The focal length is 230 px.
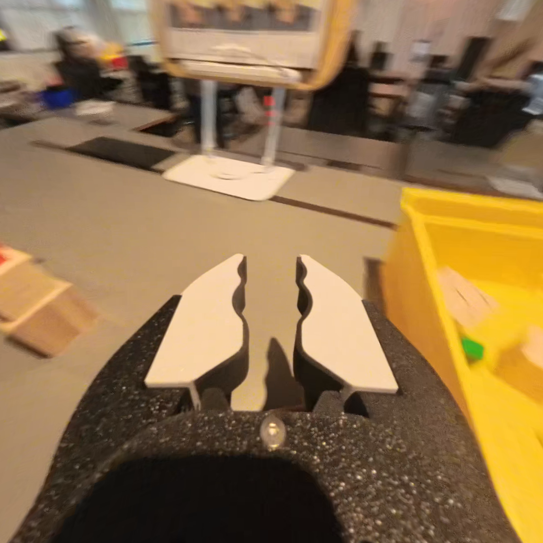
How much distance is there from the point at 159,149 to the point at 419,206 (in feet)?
1.913

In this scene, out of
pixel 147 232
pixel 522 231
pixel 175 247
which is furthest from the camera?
pixel 147 232

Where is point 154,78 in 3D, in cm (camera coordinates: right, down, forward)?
(-159.3, -262.9, 310.3)

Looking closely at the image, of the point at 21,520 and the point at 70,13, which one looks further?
the point at 70,13

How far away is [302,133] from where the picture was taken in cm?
202.3

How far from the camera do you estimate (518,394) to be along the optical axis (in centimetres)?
19.4

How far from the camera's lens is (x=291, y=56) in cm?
34.7

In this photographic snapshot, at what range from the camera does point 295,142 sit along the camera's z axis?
1.878 meters

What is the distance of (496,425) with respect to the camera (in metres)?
0.178

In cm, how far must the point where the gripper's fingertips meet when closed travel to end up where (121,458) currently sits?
11.3

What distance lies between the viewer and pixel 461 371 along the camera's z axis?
0.110m

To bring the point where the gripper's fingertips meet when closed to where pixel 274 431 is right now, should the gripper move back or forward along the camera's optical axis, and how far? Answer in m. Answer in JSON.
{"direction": "back", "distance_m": 0.092}

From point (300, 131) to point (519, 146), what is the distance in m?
1.467

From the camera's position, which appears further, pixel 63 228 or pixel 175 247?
pixel 63 228

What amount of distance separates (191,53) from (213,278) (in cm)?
49.8

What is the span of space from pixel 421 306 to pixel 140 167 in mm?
572

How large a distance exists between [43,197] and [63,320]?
1.079 feet

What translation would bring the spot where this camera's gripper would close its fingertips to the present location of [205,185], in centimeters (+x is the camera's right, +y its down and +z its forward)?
(-12.4, -15.2, 28.7)

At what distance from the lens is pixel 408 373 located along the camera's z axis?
6.4cm

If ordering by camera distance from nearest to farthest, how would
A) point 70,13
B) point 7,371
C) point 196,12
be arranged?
1. point 7,371
2. point 196,12
3. point 70,13

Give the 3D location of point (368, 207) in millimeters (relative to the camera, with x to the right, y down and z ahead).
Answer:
(169, -111, 396)

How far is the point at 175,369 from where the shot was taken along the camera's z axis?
6.4 centimetres

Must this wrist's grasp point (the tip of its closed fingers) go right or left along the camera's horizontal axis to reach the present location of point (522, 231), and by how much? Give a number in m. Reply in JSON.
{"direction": "right", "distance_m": 0.251}

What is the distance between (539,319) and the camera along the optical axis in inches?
9.63

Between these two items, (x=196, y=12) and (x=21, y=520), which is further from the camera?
(x=196, y=12)

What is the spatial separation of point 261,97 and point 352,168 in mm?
4658

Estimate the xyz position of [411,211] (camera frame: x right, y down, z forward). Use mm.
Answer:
(125, -53, 202)
